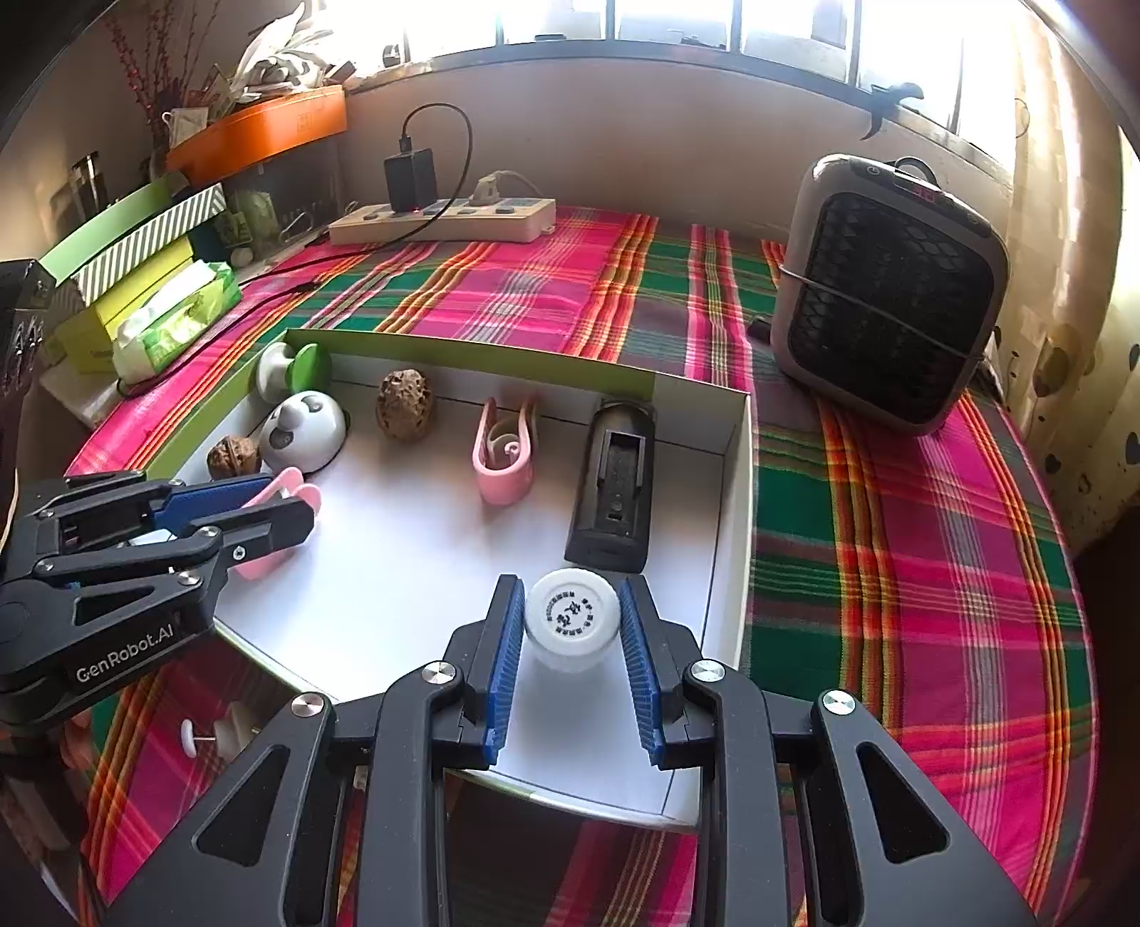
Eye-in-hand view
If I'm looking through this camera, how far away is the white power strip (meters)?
0.338 meters
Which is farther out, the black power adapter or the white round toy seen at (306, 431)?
the black power adapter
